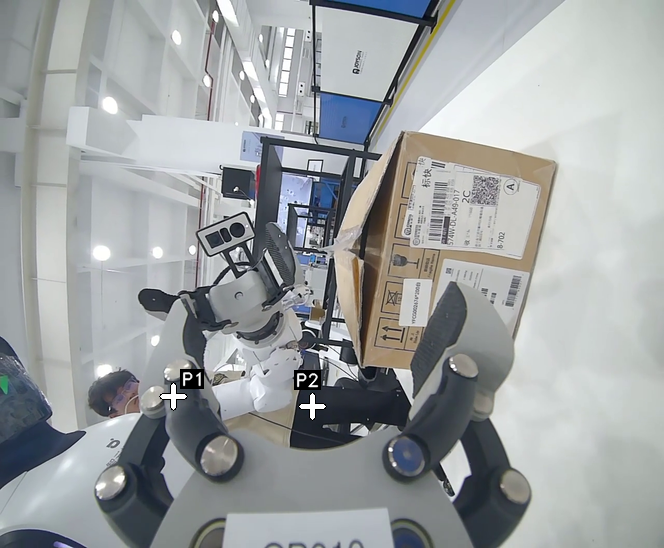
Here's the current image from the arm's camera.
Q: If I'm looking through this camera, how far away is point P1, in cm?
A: 7.0 cm
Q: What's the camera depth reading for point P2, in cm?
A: 98.9 cm
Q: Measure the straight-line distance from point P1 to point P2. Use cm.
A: 105.1 cm
